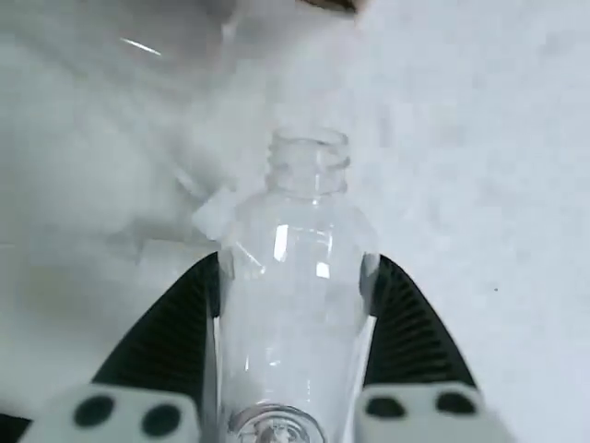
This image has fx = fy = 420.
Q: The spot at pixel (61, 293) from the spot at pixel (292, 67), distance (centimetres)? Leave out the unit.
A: 17.5
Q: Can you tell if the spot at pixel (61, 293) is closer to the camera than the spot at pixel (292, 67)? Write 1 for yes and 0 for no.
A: 0
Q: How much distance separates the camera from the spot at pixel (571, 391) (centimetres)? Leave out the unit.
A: 24.3
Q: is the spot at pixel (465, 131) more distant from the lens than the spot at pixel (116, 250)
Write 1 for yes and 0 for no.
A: 0
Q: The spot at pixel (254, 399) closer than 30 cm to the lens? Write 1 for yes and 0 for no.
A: 1
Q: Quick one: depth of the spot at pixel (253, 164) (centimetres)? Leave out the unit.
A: 19.9
